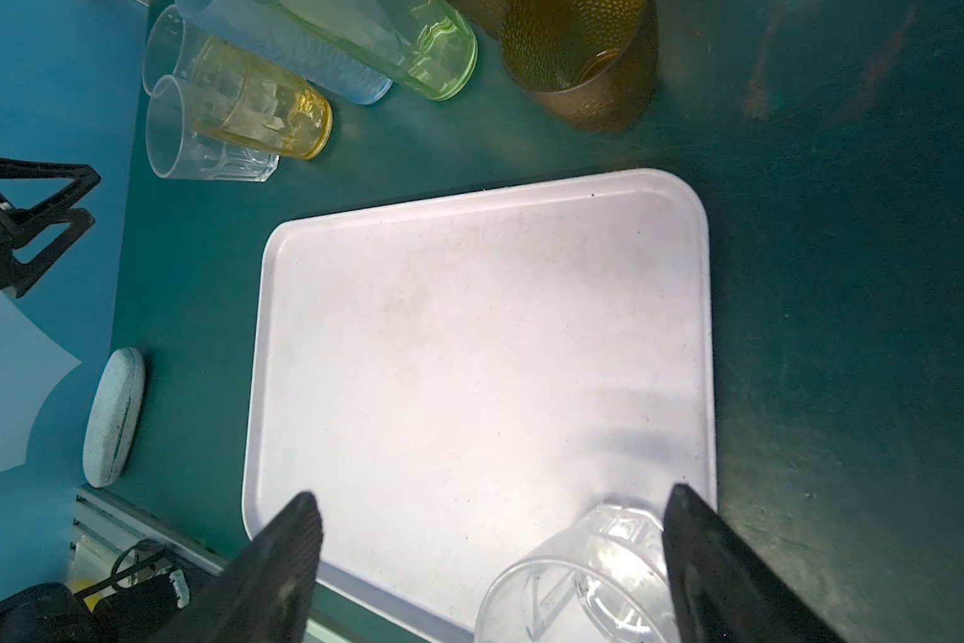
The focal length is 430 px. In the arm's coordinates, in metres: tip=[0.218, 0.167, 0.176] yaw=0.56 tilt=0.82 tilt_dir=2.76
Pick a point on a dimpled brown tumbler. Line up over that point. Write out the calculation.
Dimpled brown tumbler: at (582, 33)
Going straight down, the gripper lands at: (637, 413)
Error right in the image: about -0.013 m
Error up in the image: about 0.200 m
Image right, in the arm's axes = (cos(yaw), sin(yaw)) = (cos(0.56), sin(0.56)) = (0.847, 0.531)
Image up, in the arm's axes = (-sin(yaw), cos(yaw)) = (-0.531, 0.847)
Move = error right * image right + error up * image up = -0.013 * (0.847, 0.531) + 0.200 * (-0.531, 0.847) = (-0.117, 0.162) m
Goal = tip + move = (0.218, 0.167) + (-0.117, 0.162) = (0.101, 0.329) m
Length of the move = sqrt((-0.117)^2 + 0.162^2) = 0.200 m
Lined up before the move (within 0.02 m)? 0.200 >= 0.02, so no
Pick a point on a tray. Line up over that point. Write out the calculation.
Tray: at (481, 366)
Going straight down, the gripper lands at: (637, 413)
Error right in the image: about -0.099 m
Error up in the image: about 0.022 m
Image right, in the arm's axes = (cos(yaw), sin(yaw)) = (cos(0.56), sin(0.56)) = (0.847, 0.531)
Image up, in the arm's axes = (-sin(yaw), cos(yaw)) = (-0.531, 0.847)
Move = error right * image right + error up * image up = -0.099 * (0.847, 0.531) + 0.022 * (-0.531, 0.847) = (-0.096, -0.034) m
Goal = tip + move = (0.218, 0.167) + (-0.096, -0.034) = (0.122, 0.133) m
Length of the move = sqrt((-0.096)^2 + (-0.034)^2) = 0.102 m
Lined up before the move (within 0.02 m)? 0.102 >= 0.02, so no
